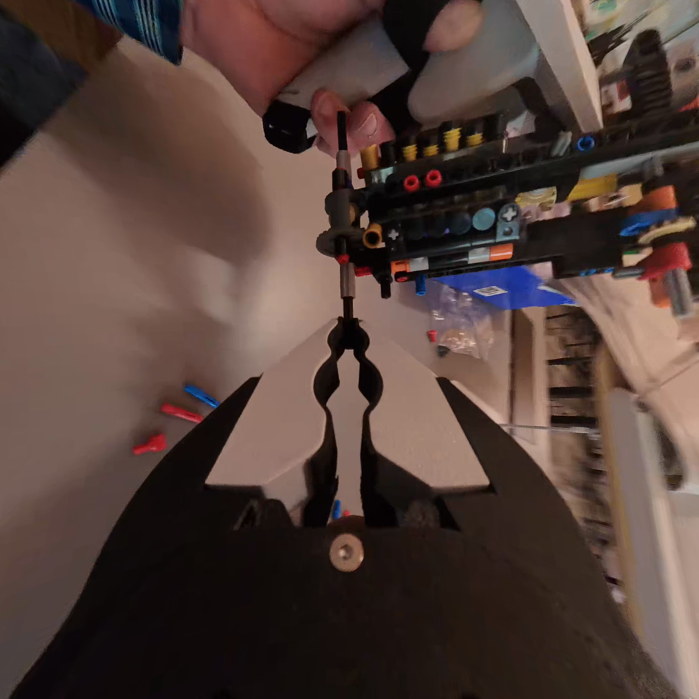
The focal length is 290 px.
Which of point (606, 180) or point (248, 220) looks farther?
point (248, 220)

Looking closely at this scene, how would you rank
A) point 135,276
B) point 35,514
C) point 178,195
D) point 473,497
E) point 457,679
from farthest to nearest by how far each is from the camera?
point 178,195
point 135,276
point 35,514
point 473,497
point 457,679

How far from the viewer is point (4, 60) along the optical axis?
0.21 m

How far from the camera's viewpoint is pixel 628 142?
0.305ft

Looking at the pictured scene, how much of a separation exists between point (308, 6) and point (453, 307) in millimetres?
338

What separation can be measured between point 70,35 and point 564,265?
760 millimetres

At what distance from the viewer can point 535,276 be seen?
35.4cm

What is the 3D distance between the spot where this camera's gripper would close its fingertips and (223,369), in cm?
10.6

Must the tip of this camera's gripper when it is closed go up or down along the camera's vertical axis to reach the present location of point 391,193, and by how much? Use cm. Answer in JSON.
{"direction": "up", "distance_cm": 4.5}

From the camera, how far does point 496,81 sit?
0.12m

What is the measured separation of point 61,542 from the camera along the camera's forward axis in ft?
0.47

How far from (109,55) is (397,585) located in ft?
1.00

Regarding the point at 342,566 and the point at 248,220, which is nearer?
the point at 342,566

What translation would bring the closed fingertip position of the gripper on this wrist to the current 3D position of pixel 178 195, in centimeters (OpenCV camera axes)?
(-11.7, -9.0, 4.7)

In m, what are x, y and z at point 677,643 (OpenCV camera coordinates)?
(0.214, 0.191, 0.191)

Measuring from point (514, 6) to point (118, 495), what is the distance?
28.4 centimetres

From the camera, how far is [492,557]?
1.93 inches

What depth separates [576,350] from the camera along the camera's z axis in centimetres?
358.3

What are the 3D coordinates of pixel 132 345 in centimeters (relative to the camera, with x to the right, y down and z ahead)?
(-12.8, -0.2, 17.2)

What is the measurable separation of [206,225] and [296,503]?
20.6 centimetres

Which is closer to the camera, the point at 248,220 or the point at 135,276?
the point at 135,276

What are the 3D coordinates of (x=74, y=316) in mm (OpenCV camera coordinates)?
(-148, -18, 157)

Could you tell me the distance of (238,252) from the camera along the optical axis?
22.2 centimetres

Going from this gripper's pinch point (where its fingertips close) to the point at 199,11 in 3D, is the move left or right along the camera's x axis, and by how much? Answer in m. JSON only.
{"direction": "left", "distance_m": 0.069}

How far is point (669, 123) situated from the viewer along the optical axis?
0.293 ft

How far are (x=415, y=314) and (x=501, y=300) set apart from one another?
21.2 cm

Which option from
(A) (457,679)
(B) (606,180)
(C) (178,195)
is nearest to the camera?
(A) (457,679)
